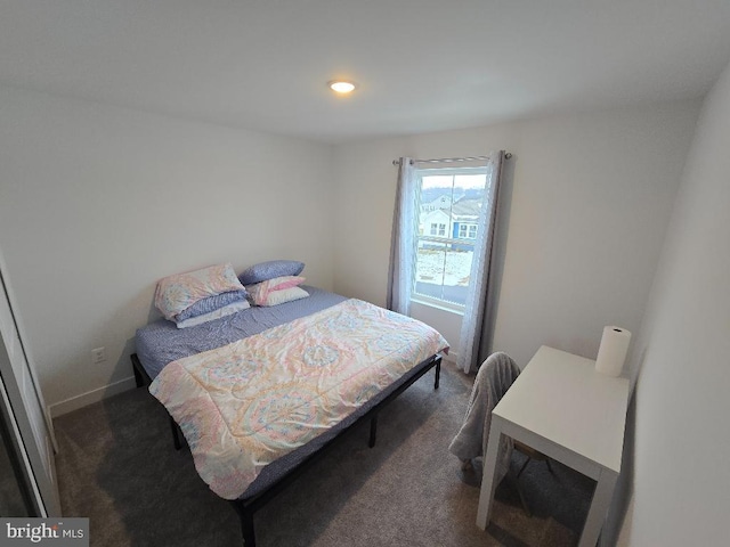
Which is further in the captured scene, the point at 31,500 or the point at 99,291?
the point at 99,291

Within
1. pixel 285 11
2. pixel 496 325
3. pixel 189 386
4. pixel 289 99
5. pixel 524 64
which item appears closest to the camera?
pixel 285 11

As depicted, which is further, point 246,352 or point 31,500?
point 246,352

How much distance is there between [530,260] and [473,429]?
4.83 ft

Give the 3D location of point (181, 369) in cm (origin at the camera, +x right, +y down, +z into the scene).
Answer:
(-113, 59, 182)

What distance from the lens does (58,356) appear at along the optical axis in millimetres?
2211

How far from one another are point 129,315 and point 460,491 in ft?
9.25

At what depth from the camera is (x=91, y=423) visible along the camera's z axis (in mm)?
2170

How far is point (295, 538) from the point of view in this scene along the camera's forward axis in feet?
4.84

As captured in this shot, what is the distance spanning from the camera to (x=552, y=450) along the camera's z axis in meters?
1.33

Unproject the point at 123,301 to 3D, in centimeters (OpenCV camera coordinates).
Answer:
(-200, 23, 244)

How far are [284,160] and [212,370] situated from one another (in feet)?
7.86

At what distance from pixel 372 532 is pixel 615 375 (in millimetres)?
1686

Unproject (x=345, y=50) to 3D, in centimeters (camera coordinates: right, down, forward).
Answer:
(-9, -98, 130)

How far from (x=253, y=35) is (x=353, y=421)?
1954 mm

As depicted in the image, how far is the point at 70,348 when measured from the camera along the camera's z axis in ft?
7.39

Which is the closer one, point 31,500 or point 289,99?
point 31,500

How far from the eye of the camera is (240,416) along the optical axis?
1.46 meters

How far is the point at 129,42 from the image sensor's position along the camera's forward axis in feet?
4.13

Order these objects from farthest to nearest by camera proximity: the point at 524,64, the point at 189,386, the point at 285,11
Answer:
1. the point at 189,386
2. the point at 524,64
3. the point at 285,11

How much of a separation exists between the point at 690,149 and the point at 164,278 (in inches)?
152

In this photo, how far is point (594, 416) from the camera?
4.82ft

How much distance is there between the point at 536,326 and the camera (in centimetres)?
252
